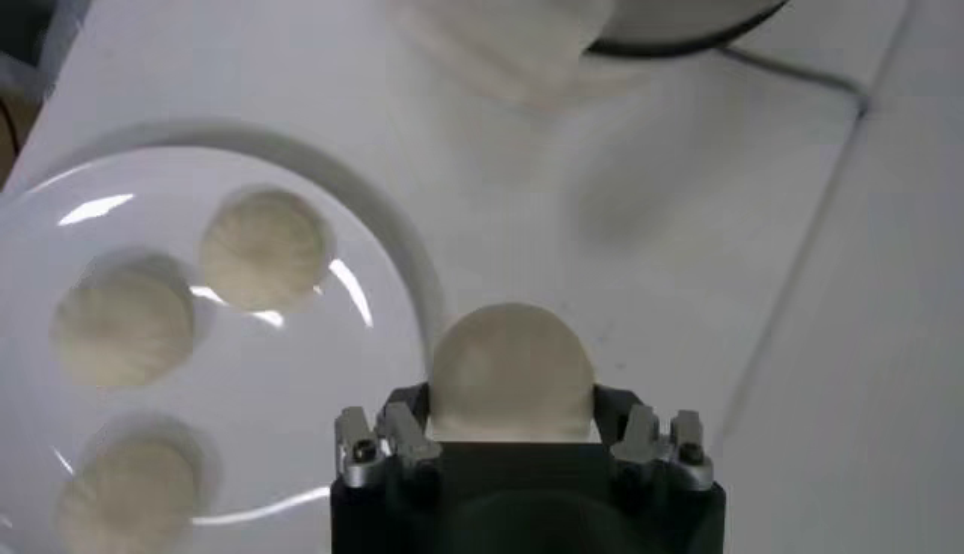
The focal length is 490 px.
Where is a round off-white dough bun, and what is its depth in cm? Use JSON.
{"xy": [262, 244], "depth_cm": 34.3}
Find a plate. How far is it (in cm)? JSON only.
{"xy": [279, 368], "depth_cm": 38.0}
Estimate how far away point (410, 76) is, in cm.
38.3
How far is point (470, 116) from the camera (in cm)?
39.4
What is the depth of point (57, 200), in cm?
32.4
